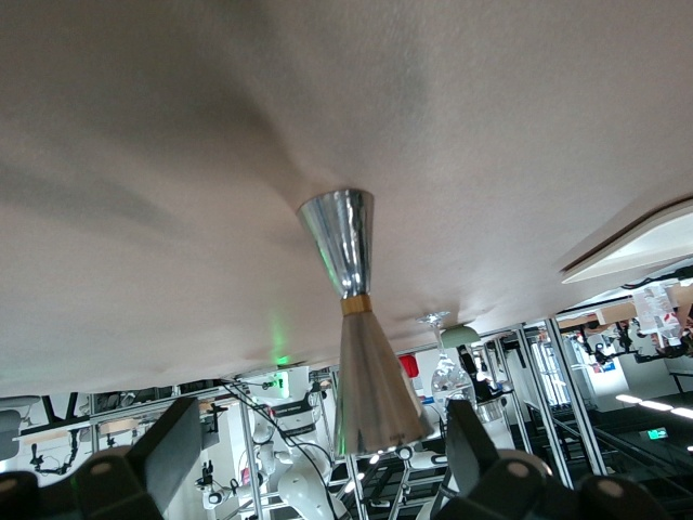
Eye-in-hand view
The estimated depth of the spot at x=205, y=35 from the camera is 10.1cm.
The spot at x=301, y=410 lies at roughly 129.6cm from the camera.
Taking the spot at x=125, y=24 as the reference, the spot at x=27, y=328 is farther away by 21.5cm.
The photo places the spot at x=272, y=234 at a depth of 23.4cm.
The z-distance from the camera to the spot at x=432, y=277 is 44.7cm.
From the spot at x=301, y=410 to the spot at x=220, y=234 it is 117.6cm.
